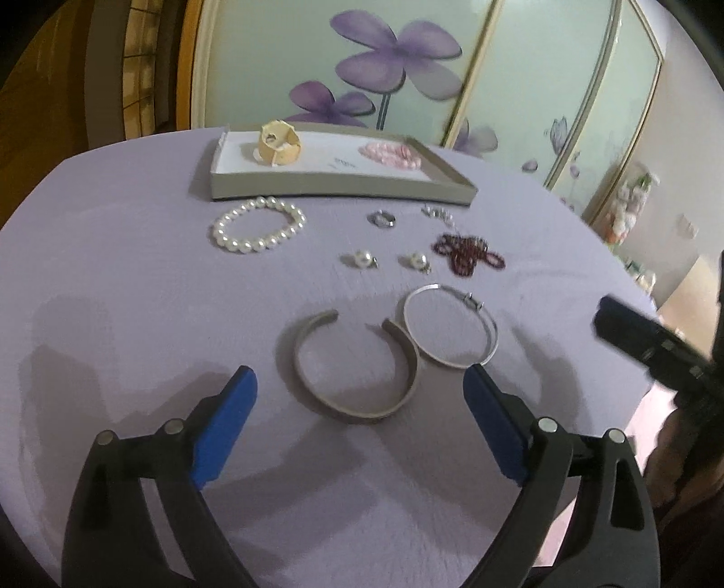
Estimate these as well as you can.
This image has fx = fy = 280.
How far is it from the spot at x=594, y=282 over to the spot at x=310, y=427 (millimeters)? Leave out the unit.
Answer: 424
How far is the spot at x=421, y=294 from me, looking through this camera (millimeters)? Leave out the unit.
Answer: 192
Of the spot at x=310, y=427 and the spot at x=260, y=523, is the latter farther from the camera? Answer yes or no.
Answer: no
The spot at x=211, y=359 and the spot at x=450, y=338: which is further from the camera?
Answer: spot at x=450, y=338
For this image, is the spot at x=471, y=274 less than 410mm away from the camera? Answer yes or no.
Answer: yes
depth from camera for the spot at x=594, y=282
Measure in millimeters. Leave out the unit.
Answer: 305
